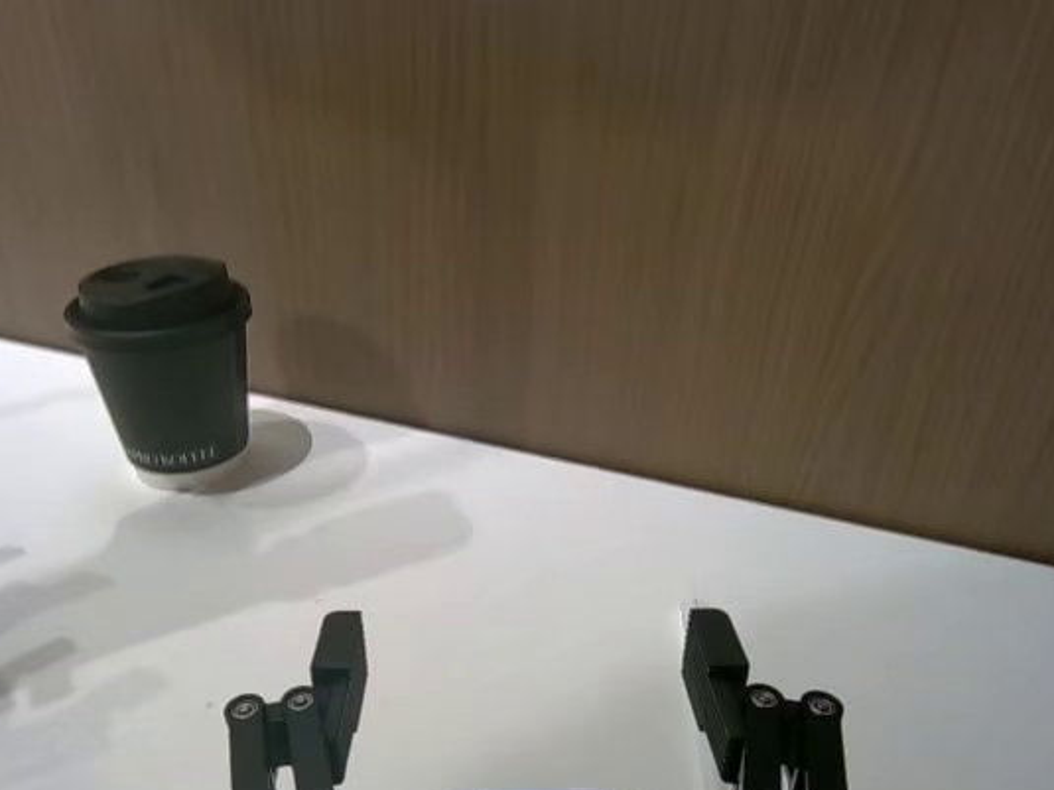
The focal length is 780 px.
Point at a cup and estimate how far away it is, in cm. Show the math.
Location: (160, 320)
Opposite edges: (135, 260), (229, 468)
Size in the image = √((229 − 135)² + (468 − 260)²) = 228 px
Actual size ≈ 11.7 cm
Depth = focal length × actual size ÷ size in the image = 780 × 11.7 ÷ 228 = 40.0 cm
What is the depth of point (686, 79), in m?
0.331
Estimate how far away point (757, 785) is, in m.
0.137
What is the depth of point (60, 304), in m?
0.530
